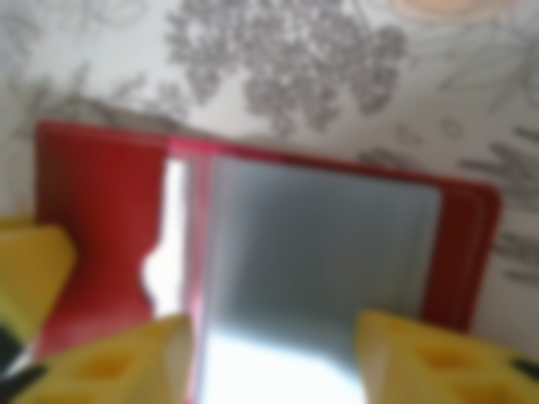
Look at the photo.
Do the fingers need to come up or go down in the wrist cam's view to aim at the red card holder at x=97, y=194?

Up.

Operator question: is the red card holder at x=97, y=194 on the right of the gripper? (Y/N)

N.

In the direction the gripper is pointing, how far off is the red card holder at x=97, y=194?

4.4 cm.

